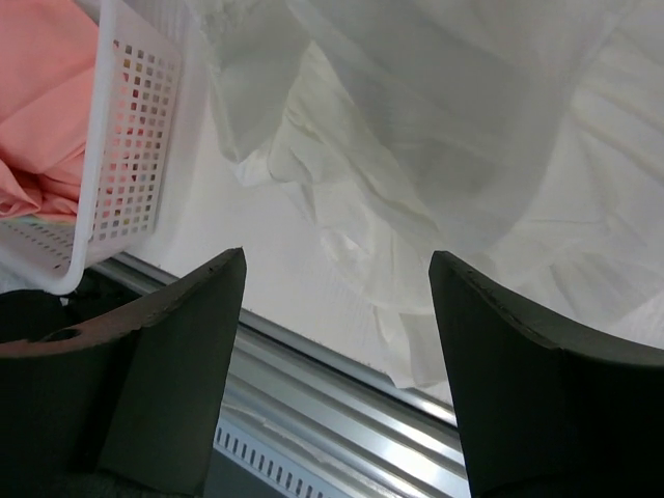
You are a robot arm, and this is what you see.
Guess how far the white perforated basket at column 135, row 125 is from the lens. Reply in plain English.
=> In this image, the depth of the white perforated basket at column 135, row 125 is roughly 33.3 centimeters.
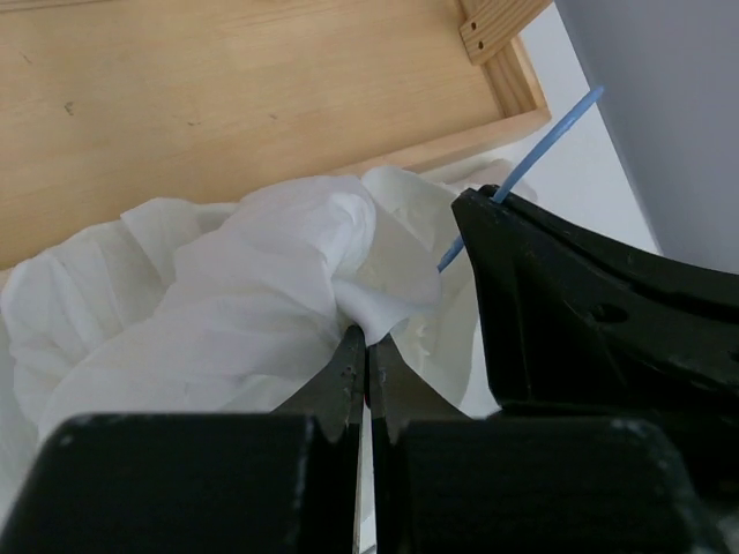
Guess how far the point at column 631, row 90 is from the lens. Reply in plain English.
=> In this image, the depth of the point at column 631, row 90 is roughly 60.3 centimeters.
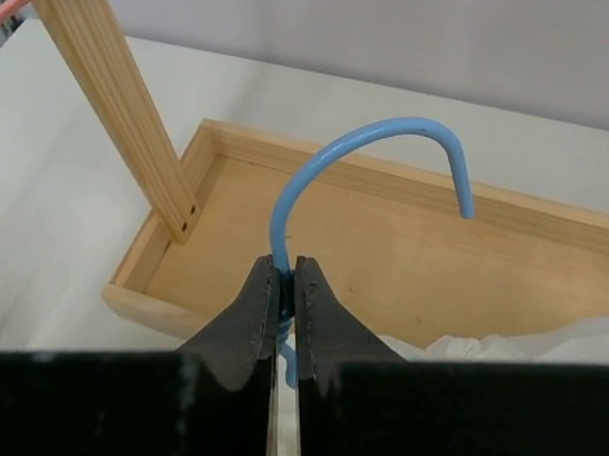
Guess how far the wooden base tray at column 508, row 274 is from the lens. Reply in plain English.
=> In this image, the depth of the wooden base tray at column 508, row 274 is roughly 57.5 centimeters.
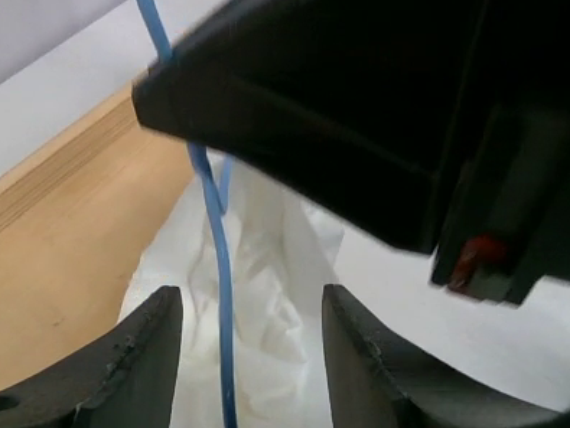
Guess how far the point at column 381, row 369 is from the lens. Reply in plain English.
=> In this image, the depth of the point at column 381, row 369 is roughly 9.0 centimeters.
